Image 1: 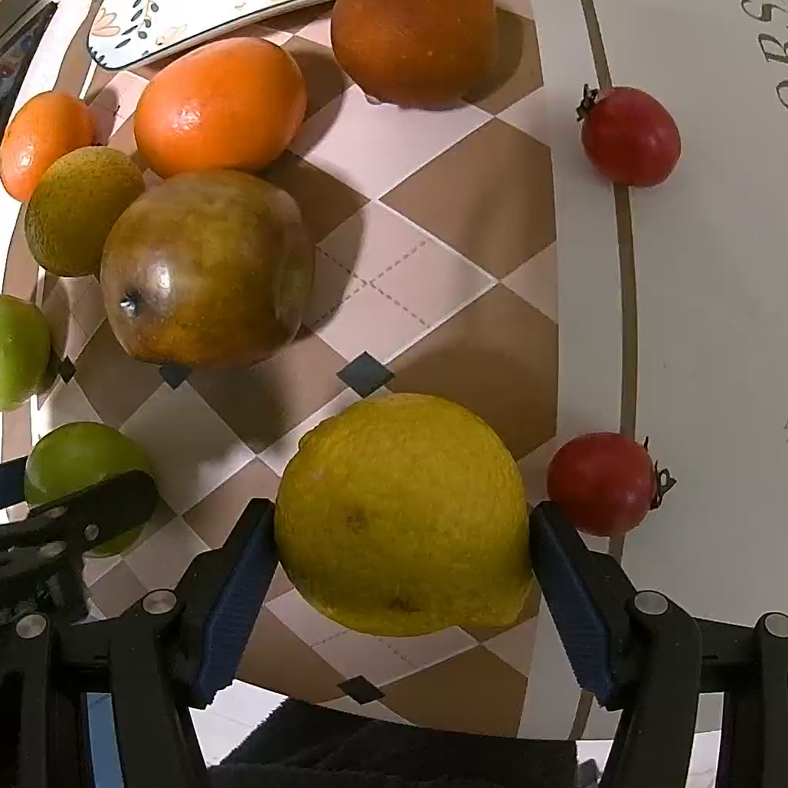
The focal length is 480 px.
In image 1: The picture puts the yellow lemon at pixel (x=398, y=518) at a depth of 9.2 cm.
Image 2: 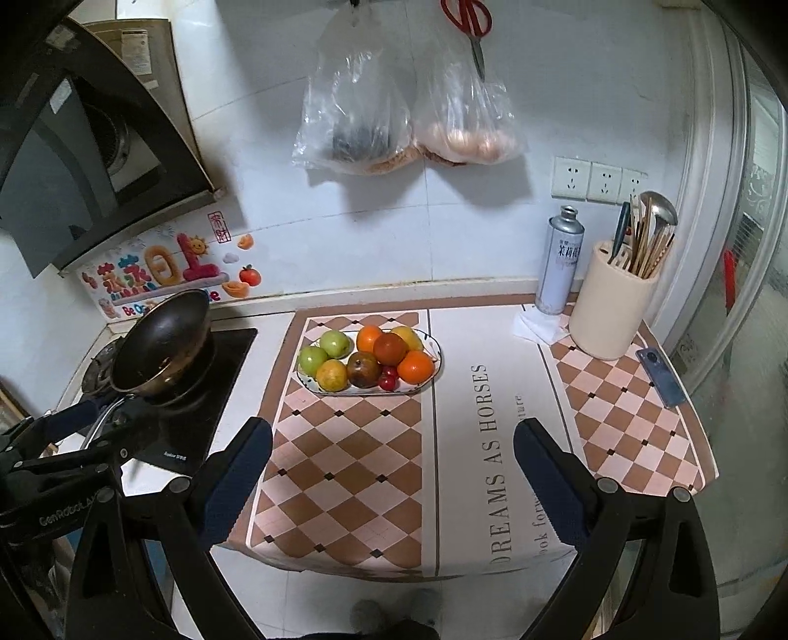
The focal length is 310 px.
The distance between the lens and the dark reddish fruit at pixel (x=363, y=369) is 50.5 cm.
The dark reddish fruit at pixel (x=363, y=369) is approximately 5.9 cm in width.
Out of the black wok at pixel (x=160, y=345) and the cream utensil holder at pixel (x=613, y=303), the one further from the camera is the black wok.
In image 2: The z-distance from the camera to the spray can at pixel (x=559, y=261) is 53.8 cm.
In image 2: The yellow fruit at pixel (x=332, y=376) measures 5.5 cm across.
